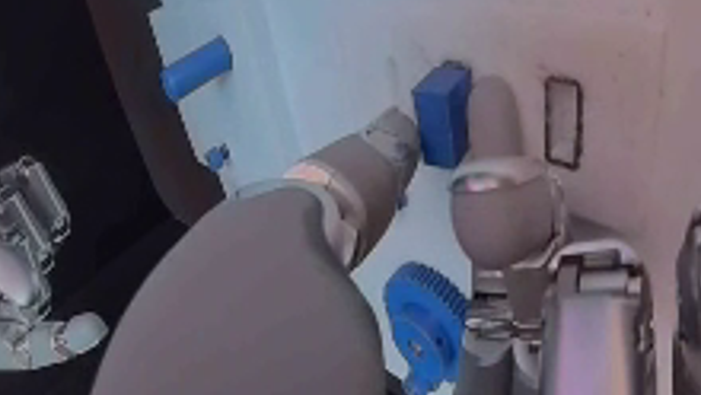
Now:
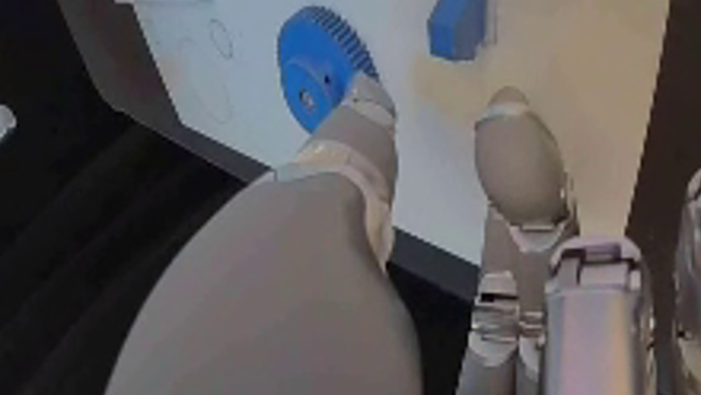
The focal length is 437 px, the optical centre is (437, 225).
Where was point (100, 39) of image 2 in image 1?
[170, 163]
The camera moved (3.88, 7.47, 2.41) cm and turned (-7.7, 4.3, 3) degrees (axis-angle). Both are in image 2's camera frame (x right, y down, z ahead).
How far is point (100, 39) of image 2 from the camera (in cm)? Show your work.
In image 1: (170, 163)
Lens distortion: too large to triangulate
Depth ≈ 41.4 cm
